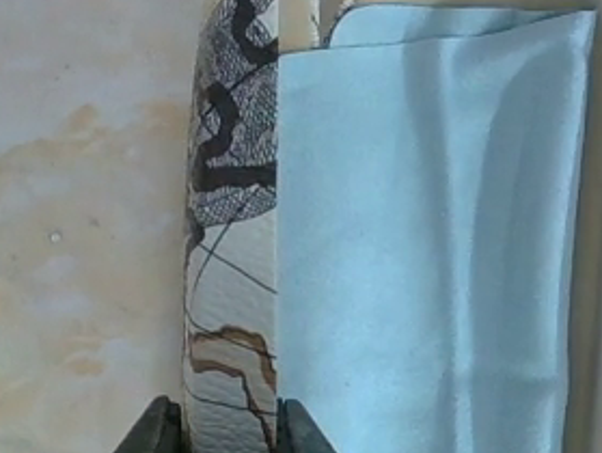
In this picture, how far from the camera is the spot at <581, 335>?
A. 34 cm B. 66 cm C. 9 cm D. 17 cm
D. 17 cm
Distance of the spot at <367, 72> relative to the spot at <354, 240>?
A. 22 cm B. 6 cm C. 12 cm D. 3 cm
D. 3 cm
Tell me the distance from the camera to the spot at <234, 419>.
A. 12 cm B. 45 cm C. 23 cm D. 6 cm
A. 12 cm
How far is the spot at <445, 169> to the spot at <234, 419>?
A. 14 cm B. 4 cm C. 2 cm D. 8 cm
D. 8 cm
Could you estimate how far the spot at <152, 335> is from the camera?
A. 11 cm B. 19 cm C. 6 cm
B. 19 cm
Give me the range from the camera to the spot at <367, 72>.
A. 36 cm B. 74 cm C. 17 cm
C. 17 cm
